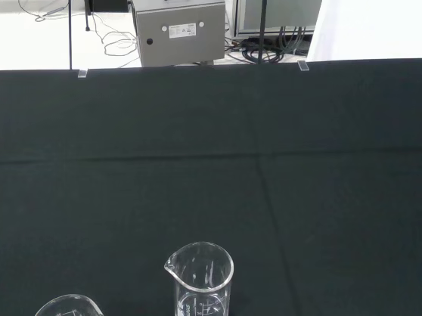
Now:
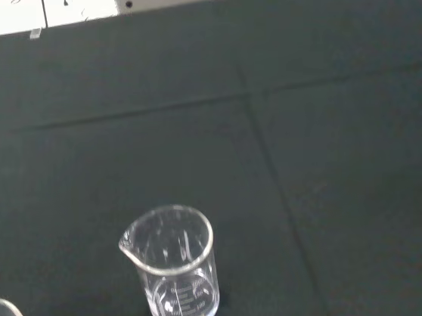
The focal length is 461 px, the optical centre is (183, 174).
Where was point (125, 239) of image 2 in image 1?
[168, 261]
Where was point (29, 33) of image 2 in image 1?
[76, 72]
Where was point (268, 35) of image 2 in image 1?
[279, 106]
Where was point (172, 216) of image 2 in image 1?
[206, 249]
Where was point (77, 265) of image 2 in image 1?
[118, 277]
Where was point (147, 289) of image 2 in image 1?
[180, 301]
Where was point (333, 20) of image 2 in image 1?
[333, 101]
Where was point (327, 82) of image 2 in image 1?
[323, 155]
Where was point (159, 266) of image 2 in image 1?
[188, 285]
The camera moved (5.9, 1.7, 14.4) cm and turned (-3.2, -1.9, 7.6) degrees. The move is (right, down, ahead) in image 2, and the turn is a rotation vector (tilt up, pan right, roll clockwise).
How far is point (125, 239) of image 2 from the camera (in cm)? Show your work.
In image 1: (168, 261)
Lens distortion: small
With the camera's turn undone = (168, 261) rotated by (3.2, 1.9, -7.6) degrees = (193, 235)
Parallax in x = 193 - 125 = 68 px
Pixels from centre = 193 - 183 = 10 px
Depth = (focal length * move right - pixels from centre * move ahead) / parallax = (461 * 5.9 - 10 * 14.4) / 68 = (2719.9 - 144) / 68 = 2575.9 / 68 = 37.9 cm
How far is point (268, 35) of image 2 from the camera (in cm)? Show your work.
In image 1: (279, 106)
Lens distortion: small
With the camera's turn undone = (279, 106) rotated by (3.2, 1.9, -7.6) degrees = (284, 66)
Parallax in y = 66 - 35 = 31 px
Pixels from centre = 66 - 174 = -108 px
Depth = (focal length * move down - pixels from centre * move ahead) / parallax = (461 * 1.7 - (-108) * 14.4) / 31 = (783.7 - (-1555.2)) / 31 = 2338.9 / 31 = 75.4 cm
